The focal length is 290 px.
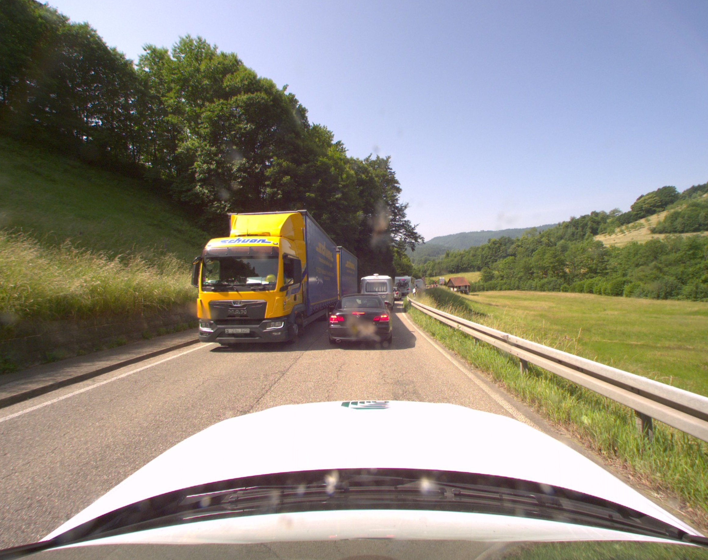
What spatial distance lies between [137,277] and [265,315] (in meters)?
4.80

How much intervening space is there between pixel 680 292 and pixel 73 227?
357 feet

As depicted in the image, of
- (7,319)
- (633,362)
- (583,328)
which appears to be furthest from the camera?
(583,328)

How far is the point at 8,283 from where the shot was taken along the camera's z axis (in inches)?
235

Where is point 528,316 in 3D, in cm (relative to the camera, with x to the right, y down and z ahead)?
(3218, 669, 5323)

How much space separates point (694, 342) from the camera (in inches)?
1128

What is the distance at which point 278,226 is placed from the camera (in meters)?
9.18

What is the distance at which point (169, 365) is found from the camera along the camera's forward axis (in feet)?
20.5

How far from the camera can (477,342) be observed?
20.8 feet

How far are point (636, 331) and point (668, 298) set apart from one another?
55687 millimetres

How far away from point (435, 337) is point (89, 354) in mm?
8750

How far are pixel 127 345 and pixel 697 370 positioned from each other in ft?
110

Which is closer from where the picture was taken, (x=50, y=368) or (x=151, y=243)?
(x=50, y=368)

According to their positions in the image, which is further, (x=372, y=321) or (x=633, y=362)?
(x=633, y=362)

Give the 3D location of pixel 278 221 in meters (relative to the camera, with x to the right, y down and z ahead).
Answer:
(-2.36, -1.80, 9.39)

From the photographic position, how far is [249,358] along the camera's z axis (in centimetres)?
663

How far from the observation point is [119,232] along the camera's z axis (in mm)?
20246

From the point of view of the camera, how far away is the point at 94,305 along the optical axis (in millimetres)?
7467

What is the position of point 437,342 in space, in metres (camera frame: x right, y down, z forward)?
(2.31, 1.70, 8.07)

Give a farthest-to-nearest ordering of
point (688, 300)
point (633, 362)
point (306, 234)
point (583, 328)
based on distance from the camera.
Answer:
point (688, 300) → point (583, 328) → point (633, 362) → point (306, 234)

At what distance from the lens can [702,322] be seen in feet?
119

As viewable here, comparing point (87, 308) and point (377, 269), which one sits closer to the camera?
point (87, 308)

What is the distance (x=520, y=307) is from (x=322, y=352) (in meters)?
74.1
